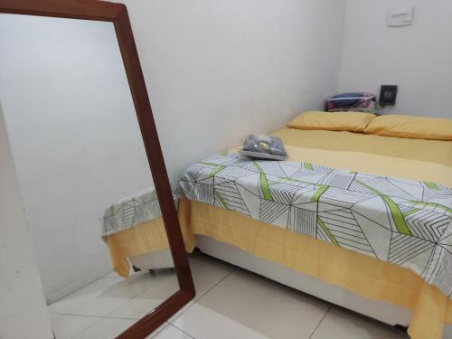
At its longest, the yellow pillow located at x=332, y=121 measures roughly 0.62 m.
